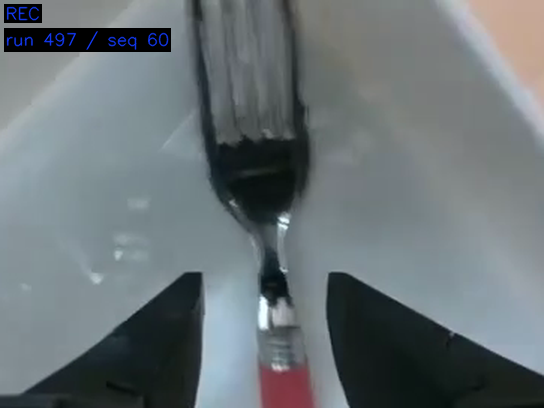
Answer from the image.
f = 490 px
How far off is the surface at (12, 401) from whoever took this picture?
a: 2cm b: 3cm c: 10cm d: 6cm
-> b
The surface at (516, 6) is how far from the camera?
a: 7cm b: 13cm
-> b
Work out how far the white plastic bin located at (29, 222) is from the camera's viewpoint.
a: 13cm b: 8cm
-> a
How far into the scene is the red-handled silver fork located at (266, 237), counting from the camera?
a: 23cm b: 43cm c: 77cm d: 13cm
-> d
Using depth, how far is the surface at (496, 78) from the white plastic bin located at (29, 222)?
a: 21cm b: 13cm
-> b
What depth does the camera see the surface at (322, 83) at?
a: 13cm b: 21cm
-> a
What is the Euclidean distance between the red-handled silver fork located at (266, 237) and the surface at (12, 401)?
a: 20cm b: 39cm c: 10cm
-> c
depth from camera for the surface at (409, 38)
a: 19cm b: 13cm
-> b
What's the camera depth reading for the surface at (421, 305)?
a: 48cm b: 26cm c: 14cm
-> c
